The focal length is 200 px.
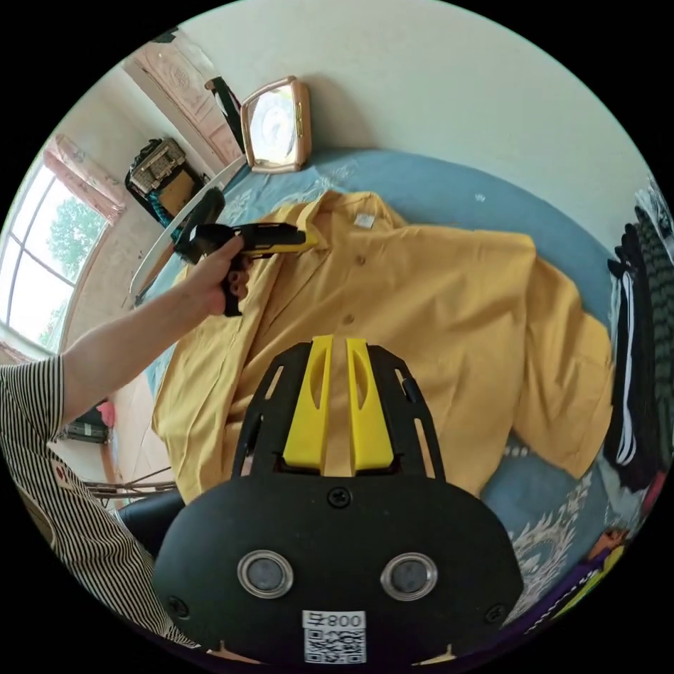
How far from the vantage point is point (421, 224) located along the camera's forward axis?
1.031 ft

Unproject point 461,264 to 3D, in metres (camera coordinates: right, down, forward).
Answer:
(0.186, -0.111, 0.254)

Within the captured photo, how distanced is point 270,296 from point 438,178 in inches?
18.67

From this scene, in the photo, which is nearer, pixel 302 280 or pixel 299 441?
pixel 299 441

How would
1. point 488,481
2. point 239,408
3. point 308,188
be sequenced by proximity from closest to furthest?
1. point 488,481
2. point 239,408
3. point 308,188

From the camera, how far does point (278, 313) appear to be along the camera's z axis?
13.74 inches

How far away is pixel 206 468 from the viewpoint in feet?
0.893

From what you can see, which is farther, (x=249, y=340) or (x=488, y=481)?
(x=249, y=340)

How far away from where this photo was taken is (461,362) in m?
0.219

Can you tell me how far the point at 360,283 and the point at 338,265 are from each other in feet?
0.187

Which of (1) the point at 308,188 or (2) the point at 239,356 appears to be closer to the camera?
(2) the point at 239,356

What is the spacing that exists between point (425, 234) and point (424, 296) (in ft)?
0.366

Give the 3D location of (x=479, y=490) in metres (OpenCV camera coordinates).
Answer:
(0.182, 0.194, 0.166)

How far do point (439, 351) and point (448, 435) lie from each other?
0.343 ft

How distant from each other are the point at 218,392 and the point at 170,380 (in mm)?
205

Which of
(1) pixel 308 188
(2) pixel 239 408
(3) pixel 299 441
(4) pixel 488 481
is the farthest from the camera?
(1) pixel 308 188

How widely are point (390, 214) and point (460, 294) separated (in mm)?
169

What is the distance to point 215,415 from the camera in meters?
0.309

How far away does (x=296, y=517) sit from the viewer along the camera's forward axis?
0.038 meters

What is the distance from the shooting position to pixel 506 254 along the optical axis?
23.0 centimetres

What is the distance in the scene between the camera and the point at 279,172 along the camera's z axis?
57.8 cm

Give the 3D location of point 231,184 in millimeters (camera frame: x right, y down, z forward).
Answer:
(-486, -702, 682)

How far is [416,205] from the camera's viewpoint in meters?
0.334
